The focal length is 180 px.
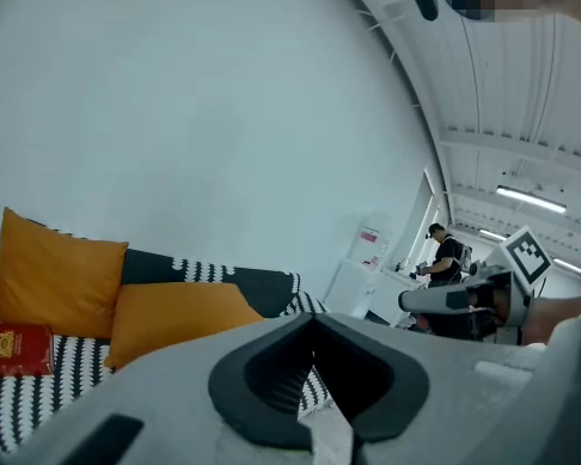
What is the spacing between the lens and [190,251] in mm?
831

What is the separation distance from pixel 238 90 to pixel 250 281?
0.99 metres

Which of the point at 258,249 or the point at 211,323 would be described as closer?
the point at 211,323

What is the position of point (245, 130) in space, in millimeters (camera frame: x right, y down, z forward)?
(-225, -487, 797)

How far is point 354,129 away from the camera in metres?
1.18

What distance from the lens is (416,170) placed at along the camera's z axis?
6.753 feet

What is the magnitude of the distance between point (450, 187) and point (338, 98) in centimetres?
386.6

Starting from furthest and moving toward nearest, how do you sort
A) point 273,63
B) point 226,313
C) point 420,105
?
point 420,105 > point 273,63 > point 226,313

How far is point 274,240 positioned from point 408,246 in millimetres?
3133

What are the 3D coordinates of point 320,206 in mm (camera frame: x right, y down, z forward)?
(210, -183, 1226)

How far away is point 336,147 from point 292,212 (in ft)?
1.82

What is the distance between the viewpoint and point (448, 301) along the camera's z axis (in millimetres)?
158

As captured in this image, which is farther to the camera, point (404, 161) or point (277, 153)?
point (404, 161)

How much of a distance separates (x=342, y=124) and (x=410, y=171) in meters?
1.45

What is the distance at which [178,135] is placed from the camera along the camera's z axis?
648 mm

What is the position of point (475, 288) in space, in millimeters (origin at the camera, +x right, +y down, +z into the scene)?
(213, 69, 143)

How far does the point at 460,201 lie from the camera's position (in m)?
3.73

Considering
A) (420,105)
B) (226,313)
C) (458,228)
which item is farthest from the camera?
(458,228)

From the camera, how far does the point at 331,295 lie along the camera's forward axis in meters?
1.55

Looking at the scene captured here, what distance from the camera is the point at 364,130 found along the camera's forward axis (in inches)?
48.92

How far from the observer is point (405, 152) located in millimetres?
1738

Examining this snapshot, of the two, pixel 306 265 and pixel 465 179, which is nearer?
pixel 306 265

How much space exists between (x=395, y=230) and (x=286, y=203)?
1748 mm
